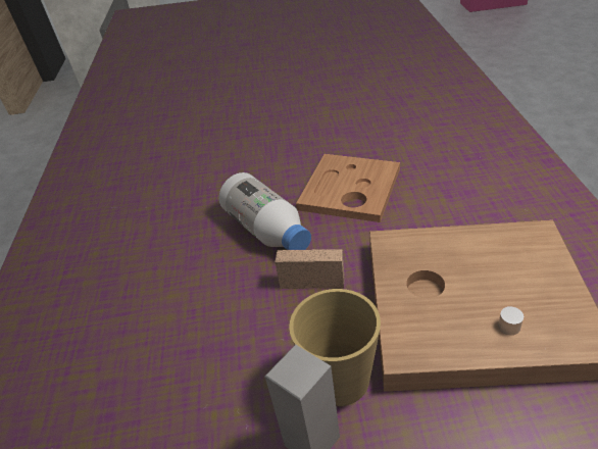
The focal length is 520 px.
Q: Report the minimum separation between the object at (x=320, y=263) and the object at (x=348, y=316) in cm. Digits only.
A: 7.8
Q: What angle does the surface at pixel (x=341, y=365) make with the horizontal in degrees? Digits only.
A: 83
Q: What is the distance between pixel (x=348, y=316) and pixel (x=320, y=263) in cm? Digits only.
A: 8.9
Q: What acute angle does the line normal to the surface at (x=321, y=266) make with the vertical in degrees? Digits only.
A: 89
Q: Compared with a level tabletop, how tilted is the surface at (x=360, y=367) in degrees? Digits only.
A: 82
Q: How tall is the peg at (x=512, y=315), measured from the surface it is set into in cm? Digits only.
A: 1.6
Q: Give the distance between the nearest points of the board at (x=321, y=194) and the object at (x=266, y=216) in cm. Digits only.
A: 2.4
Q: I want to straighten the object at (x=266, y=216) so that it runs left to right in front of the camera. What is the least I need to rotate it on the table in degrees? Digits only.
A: 53
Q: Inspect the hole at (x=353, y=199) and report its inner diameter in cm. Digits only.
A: 3.1
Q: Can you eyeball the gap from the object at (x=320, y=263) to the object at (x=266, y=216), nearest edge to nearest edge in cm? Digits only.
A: 1.6
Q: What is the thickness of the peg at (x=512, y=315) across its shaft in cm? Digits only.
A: 1.9
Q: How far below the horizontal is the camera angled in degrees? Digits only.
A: 40
